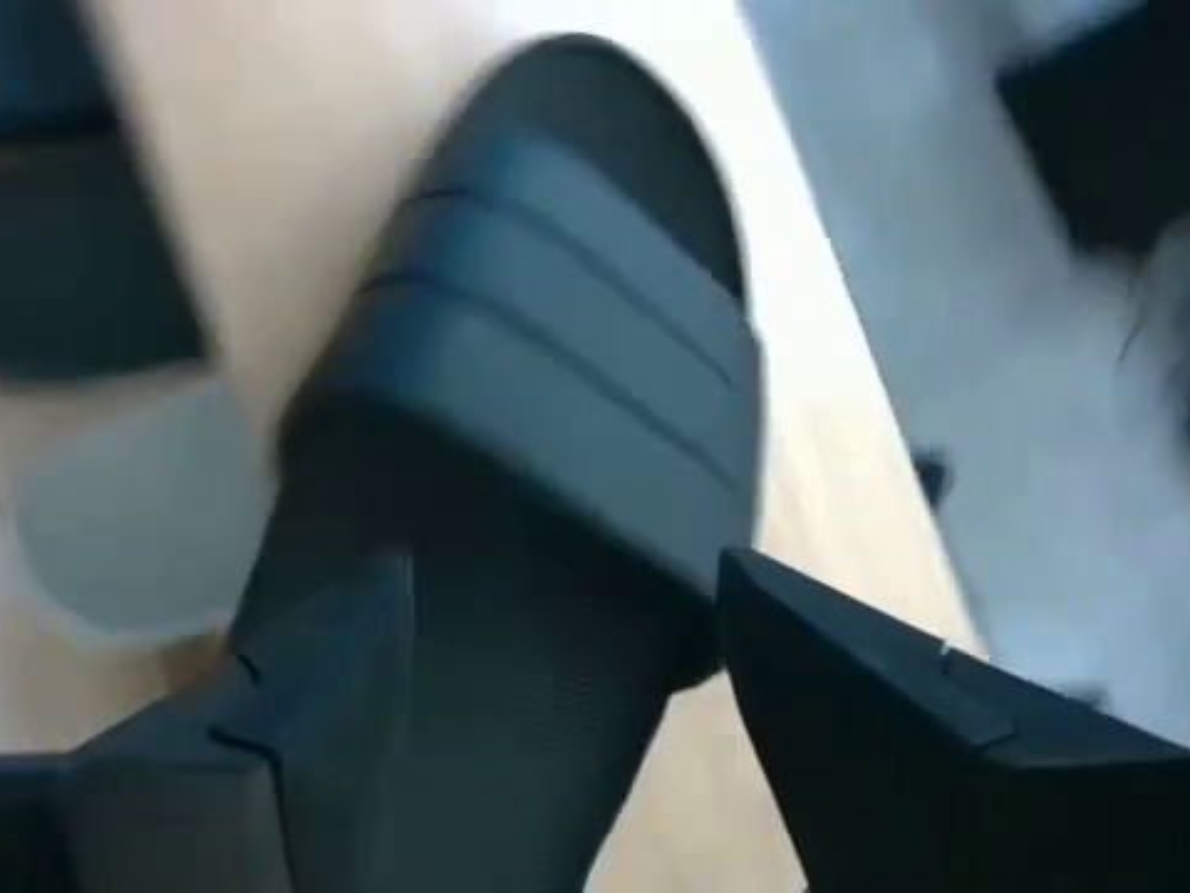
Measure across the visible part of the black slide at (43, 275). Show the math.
Real size ≈ 7.3 cm
Edge pixels: (15, 166), (70, 377)
Size in the image = √((70 − 15)² + (377 − 166)²) = 218 px
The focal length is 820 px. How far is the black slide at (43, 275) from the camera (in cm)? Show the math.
Depth = focal length × real size ÷ size in the image = 820 × 7.3 ÷ 218 = 27.5 cm
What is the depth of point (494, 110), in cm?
17.5
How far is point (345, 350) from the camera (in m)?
0.13
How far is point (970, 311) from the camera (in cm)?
212.9
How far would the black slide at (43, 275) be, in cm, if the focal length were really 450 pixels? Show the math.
Depth = focal length × real size ÷ size in the image = 450 × 7.3 ÷ 218 = 15.1 cm
